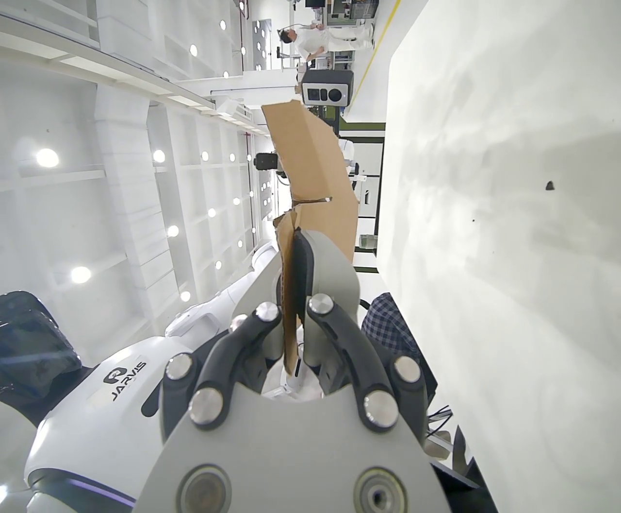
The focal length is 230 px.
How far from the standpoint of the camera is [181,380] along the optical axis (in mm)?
64

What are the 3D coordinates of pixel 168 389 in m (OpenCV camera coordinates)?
(-0.038, 0.041, 0.062)

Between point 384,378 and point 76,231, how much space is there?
4.90 meters

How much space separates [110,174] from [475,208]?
16.544 feet

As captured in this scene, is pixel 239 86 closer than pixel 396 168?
No

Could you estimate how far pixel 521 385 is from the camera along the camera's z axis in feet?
0.61

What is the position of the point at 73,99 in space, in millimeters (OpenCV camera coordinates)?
(-3556, -2224, 3236)

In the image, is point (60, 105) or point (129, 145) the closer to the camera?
point (60, 105)

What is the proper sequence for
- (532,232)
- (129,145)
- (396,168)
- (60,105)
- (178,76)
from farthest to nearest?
(178,76) → (129,145) → (60,105) → (396,168) → (532,232)

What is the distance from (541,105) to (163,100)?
554.8cm

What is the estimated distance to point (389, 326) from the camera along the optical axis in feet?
2.42

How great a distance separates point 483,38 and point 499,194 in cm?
17.8

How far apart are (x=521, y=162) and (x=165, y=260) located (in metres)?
5.38

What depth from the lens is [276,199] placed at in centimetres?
737.7

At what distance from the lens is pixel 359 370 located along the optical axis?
0.06m

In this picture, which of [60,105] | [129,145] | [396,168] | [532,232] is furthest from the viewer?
[129,145]

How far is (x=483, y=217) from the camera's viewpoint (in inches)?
9.73

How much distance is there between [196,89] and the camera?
4737mm

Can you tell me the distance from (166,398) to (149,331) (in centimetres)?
536.7

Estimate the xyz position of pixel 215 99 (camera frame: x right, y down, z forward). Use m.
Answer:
(-1.951, -3.169, 4.986)

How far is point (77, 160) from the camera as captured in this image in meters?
3.40

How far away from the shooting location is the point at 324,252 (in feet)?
0.33

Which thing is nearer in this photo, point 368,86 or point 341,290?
point 341,290
